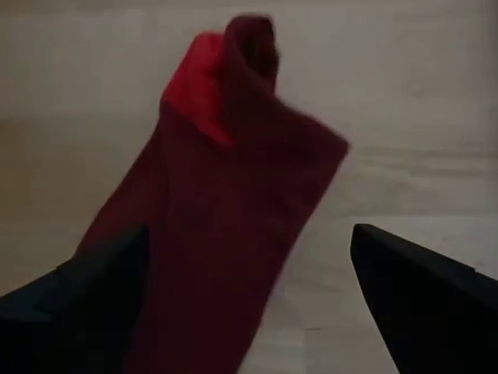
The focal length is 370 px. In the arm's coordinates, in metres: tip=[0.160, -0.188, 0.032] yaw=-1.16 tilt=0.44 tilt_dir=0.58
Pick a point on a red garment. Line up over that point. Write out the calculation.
Red garment: at (229, 215)
Where the gripper would land: (251, 230)
Error right in the picture ≈ -0.008 m
Error up in the picture ≈ 0.006 m
Picture right, in the arm's axes = (cos(yaw), sin(yaw)) = (cos(-1.16), sin(-1.16)) = (0.399, -0.917)
Picture up, in the arm's axes = (-sin(yaw), cos(yaw)) = (0.917, 0.399)
Move = error right × picture right + error up × picture up = -0.008 × (0.399, -0.917) + 0.006 × (0.917, 0.399) = (0.002, 0.010) m
Target = tip + move = (0.160, -0.188) + (0.002, 0.010) = (0.162, -0.178) m
Length of the move = √(0.002² + 0.010²) = 0.010 m
Lined up before the move (within 0.02 m)? 0.010 < 0.02, so yes
